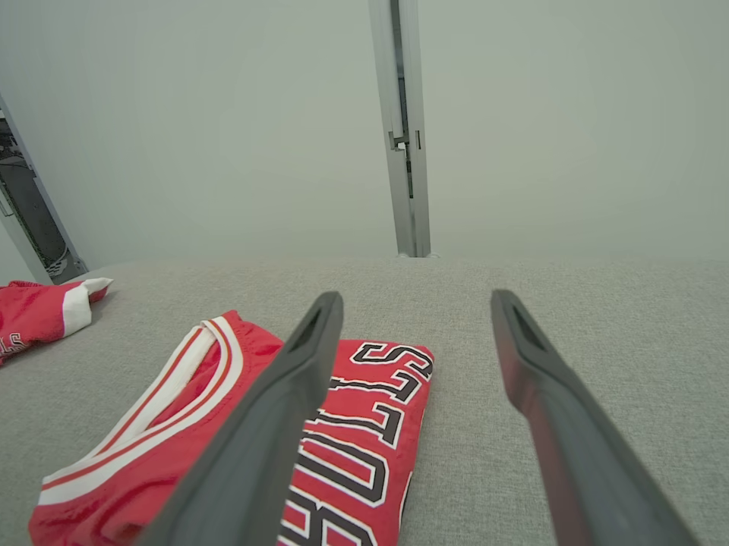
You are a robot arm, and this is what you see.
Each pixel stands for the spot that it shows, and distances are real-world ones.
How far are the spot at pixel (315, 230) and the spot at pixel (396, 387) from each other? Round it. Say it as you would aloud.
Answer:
Sixty-six centimetres
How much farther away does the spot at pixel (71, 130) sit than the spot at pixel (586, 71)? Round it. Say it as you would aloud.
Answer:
Thirty-six centimetres
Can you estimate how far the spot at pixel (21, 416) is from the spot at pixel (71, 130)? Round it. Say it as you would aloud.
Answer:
Eighty-six centimetres
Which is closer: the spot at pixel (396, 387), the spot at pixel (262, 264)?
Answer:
The spot at pixel (396, 387)
